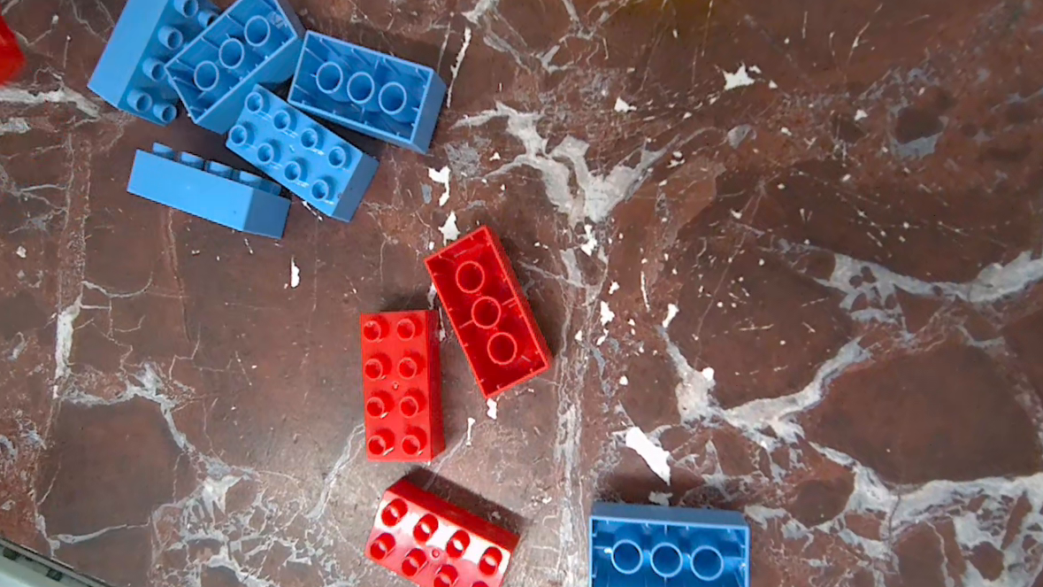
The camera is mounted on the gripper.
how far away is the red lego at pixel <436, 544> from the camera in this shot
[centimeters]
26.9 cm
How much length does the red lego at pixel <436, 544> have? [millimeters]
61 mm
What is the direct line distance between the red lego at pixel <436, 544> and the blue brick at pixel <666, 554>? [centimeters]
10.1 cm
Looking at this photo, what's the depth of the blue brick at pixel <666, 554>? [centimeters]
25.5 cm
